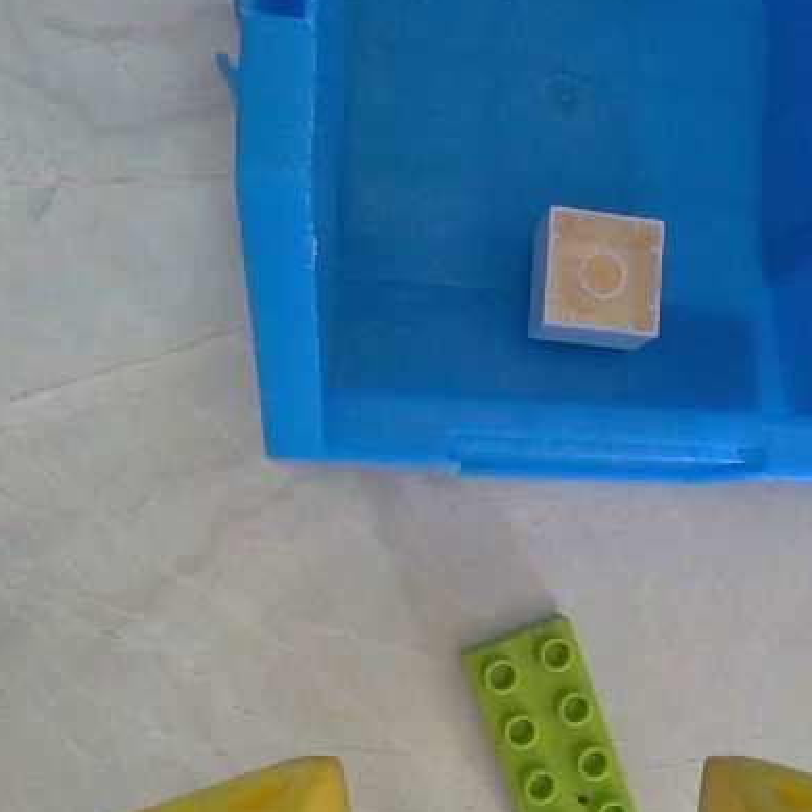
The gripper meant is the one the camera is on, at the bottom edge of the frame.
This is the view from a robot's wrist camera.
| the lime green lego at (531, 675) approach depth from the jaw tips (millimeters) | 113 |
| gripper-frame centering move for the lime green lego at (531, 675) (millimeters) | right by 4, then down by 72 |
